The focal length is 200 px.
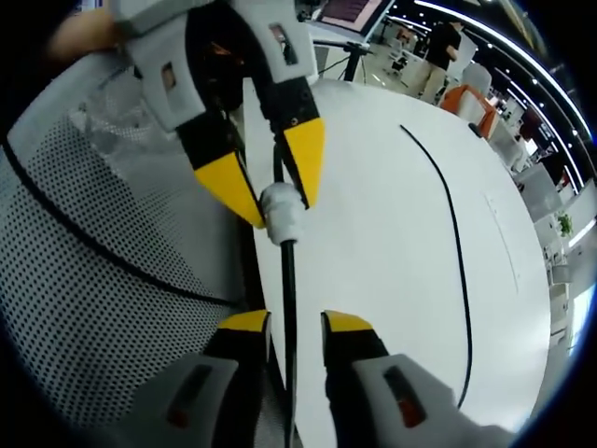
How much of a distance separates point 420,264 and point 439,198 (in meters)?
0.157

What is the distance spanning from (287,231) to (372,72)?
14.766ft

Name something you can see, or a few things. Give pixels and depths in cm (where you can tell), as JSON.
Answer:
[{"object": "gland", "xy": [278, 211], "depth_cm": 10.0}, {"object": "cable", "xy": [287, 299]}]

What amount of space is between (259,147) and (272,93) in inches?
8.58

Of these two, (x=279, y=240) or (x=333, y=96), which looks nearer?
(x=279, y=240)

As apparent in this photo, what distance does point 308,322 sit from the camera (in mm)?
181

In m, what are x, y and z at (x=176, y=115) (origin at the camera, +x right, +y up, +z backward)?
(-0.054, 0.049, -0.064)

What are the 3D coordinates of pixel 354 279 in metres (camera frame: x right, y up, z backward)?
(0.061, -0.060, -0.208)

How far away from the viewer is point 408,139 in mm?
367

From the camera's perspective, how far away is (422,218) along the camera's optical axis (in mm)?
264

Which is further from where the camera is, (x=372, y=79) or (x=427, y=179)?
(x=372, y=79)

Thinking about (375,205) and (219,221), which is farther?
(375,205)

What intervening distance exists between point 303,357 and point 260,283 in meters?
0.091

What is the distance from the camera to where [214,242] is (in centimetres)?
20.4

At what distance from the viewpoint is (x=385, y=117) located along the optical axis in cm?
39.8

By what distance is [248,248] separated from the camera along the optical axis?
21.6cm

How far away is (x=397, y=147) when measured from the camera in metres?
0.339

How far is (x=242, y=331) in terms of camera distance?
0.078 m
